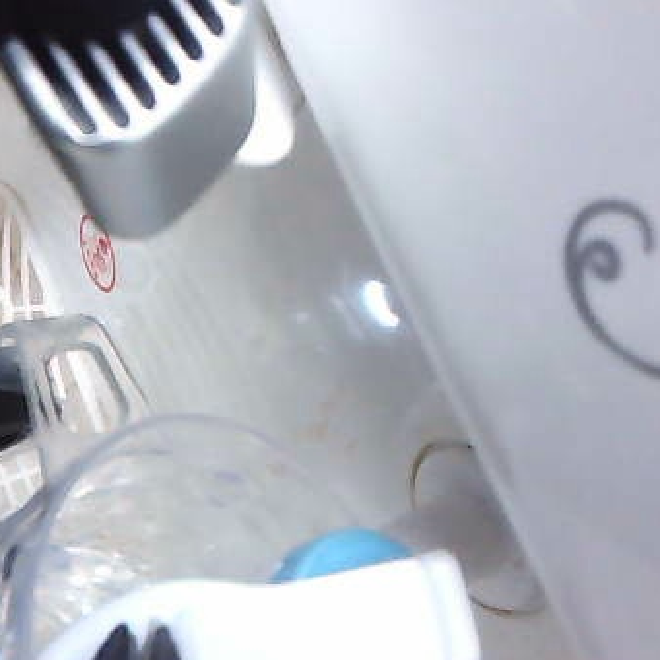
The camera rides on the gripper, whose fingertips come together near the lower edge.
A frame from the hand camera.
**The vertical switch at (311, 639): left or right of the hand?**
right

